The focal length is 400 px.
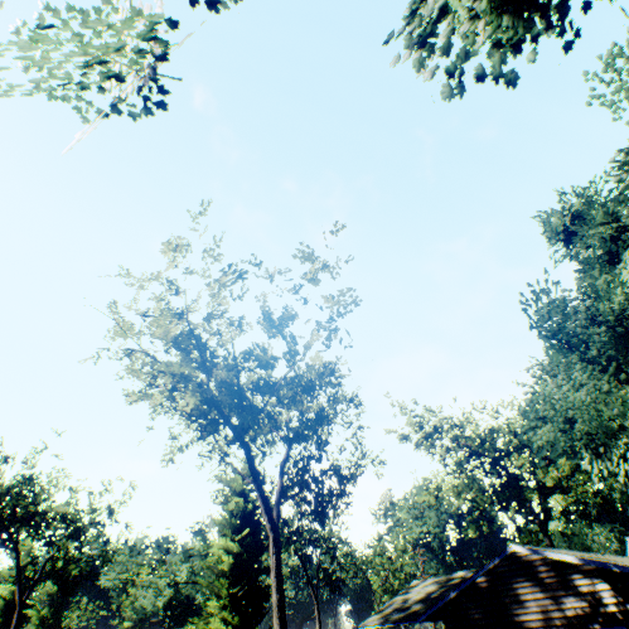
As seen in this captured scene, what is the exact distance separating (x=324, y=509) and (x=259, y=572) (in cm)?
1207

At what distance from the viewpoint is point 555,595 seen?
54.1 feet

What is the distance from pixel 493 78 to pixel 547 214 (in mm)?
20798

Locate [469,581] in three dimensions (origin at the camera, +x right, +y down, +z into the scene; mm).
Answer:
(7325, 12676, 18864)

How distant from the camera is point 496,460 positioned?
1524 inches

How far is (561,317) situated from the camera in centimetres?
1680

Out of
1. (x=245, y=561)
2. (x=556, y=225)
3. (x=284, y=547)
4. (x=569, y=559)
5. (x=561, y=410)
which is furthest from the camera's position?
(x=284, y=547)

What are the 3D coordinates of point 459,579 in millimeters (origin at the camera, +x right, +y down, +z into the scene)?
(8534, 15650, 23518)

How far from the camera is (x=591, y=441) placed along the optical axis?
72.7 feet

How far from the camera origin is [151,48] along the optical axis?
8.23 m

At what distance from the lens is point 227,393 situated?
65.8 feet

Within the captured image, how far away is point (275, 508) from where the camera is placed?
2082cm

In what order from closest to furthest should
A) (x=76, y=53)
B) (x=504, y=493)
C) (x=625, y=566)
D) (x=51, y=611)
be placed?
(x=76, y=53), (x=625, y=566), (x=504, y=493), (x=51, y=611)

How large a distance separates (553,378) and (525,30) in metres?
23.0

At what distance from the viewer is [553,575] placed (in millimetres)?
16777

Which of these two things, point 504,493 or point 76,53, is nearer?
point 76,53

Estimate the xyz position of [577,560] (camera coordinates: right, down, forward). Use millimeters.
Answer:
(10520, 9849, 15897)

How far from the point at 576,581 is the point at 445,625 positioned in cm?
698

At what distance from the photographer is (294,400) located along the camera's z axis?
2454cm

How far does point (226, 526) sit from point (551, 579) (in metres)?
22.2

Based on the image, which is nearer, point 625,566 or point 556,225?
point 625,566

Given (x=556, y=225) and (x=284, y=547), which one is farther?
(x=284, y=547)

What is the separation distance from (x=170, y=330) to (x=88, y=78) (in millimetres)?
13677
